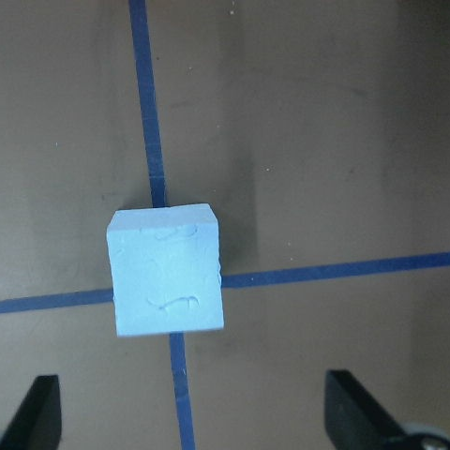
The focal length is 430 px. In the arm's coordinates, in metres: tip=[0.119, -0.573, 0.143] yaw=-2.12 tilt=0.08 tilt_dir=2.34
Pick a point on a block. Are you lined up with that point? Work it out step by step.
Block: at (162, 248)
Going straight down, the gripper lands at: (183, 307)
Gap right in the picture ≈ -0.011 m
Gap up in the picture ≈ 0.033 m
Picture right, in the arm's axes = (cos(yaw), sin(yaw)) = (cos(-2.12), sin(-2.12)) = (-0.522, -0.853)
Picture up, in the arm's axes = (-sin(yaw), cos(yaw)) = (0.853, -0.522)
Move = gap right × picture right + gap up × picture up = -0.011 × (-0.522, -0.853) + 0.033 × (0.853, -0.522) = (0.034, -0.008) m
New position = tip + move = (0.119, -0.573) + (0.034, -0.008) = (0.153, -0.581) m
Length of the move = √(0.034² + (-0.008)²) = 0.035 m
Lined up (within 0.02 m)? 0.035 ≥ 0.02, so no
